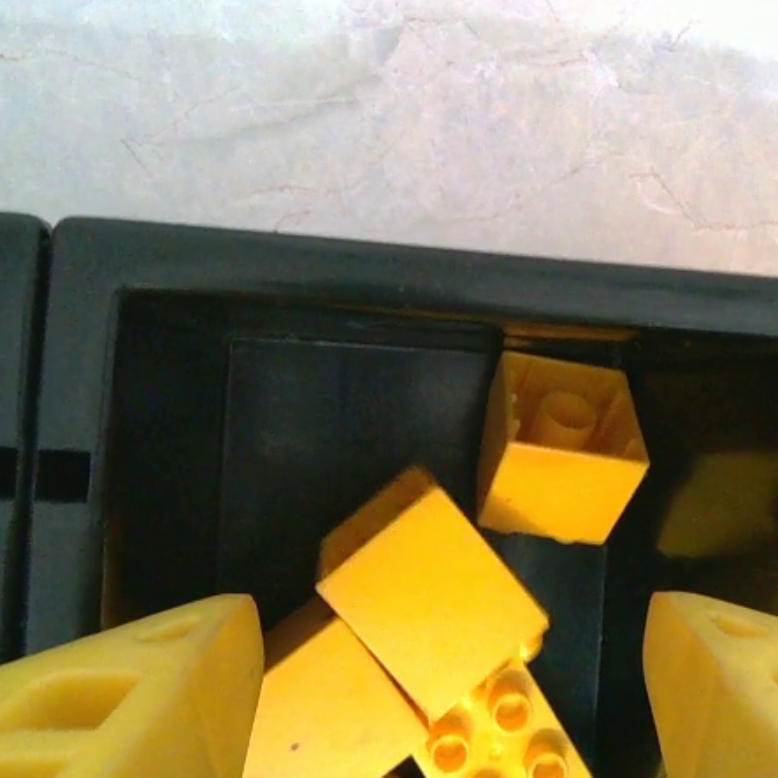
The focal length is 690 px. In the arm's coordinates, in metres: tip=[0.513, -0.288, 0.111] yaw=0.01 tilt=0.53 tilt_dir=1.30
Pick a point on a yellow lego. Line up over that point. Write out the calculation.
Yellow lego: pixel (427, 596)
Spot straight below the gripper: (413, 558)
Gap right in the image ≈ 0.003 m
Gap up in the image ≈ -0.008 m
Image right, in the arm's axes = (cos(yaw), sin(yaw)) = (cos(0.01), sin(0.01)) = (1.000, 0.010)
Image up, in the arm's axes = (-sin(yaw), cos(yaw)) = (-0.010, 1.000)
Move = gap right · image right + gap up · image up = 0.003 · (1.000, 0.010) + (-0.008) · (-0.010, 1.000) = (0.003, -0.008) m
Target = tip + move = (0.513, -0.288) + (0.003, -0.008) = (0.516, -0.296) m
Distance to move = √(0.003² + (-0.008)²) = 0.009 m
Lined up before the move (within 0.02 m)? 0.009 < 0.02, so yes
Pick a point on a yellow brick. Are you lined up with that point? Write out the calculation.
Yellow brick: pixel (338, 724)
Spot straight below the gripper: (413, 558)
Gap right in the image ≈ -0.015 m
Gap up in the image ≈ -0.033 m
Image right, in the arm's axes = (cos(yaw), sin(yaw)) = (cos(0.01), sin(0.01)) = (1.000, 0.010)
Image up, in the arm's axes = (-sin(yaw), cos(yaw)) = (-0.010, 1.000)
Move = gap right · image right + gap up · image up = -0.015 · (1.000, 0.010) + (-0.033) · (-0.010, 1.000) = (-0.015, -0.033) m
Target = tip + move = (0.513, -0.288) + (-0.015, -0.033) = (0.498, -0.321) m
Distance to move = √((-0.015)² + (-0.033)²) = 0.036 m
Lined up (within 0.02 m)? 0.036 ≥ 0.02, so no
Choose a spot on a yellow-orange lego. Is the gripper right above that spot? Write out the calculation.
Yellow-orange lego: pixel (564, 457)
Spot straight below the gripper: (413, 558)
Gap right in the image ≈ 0.032 m
Gap up in the image ≈ 0.020 m
Image right, in the arm's axes = (cos(yaw), sin(yaw)) = (cos(0.01), sin(0.01)) = (1.000, 0.010)
Image up, in the arm's axes = (-sin(yaw), cos(yaw)) = (-0.010, 1.000)
Move = gap right · image right + gap up · image up = 0.032 · (1.000, 0.010) + 0.020 · (-0.010, 1.000) = (0.032, 0.020) m
Target = tip + move = (0.513, -0.288) + (0.032, 0.020) = (0.545, -0.268) m
Distance to move = √(0.032² + 0.020²) = 0.038 m
Lined up (within 0.02 m)? 0.038 ≥ 0.02, so no
